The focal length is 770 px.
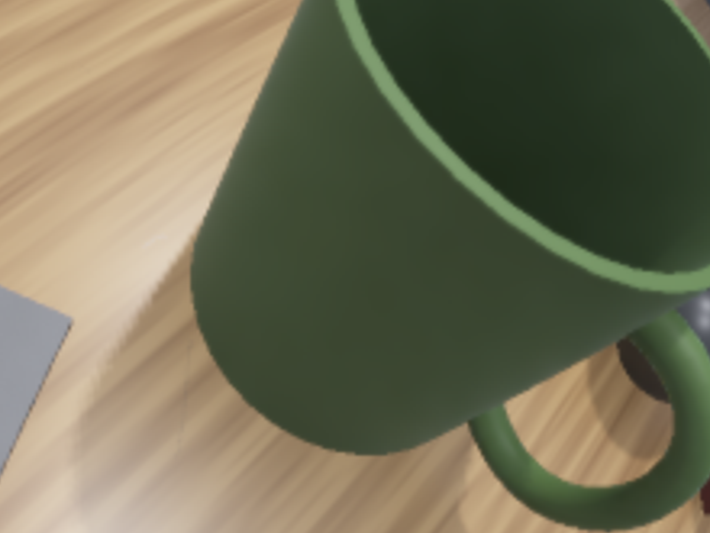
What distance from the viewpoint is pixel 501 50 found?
183 mm

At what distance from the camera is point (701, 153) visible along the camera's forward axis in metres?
0.152

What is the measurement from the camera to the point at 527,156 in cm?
20.0

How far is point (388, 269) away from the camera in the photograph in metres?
0.121

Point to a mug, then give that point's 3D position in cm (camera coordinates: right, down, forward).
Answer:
(417, 256), at (0.9, -0.2, 11.5)

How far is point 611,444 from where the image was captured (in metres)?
0.225

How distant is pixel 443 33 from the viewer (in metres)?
0.182

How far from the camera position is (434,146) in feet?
0.333
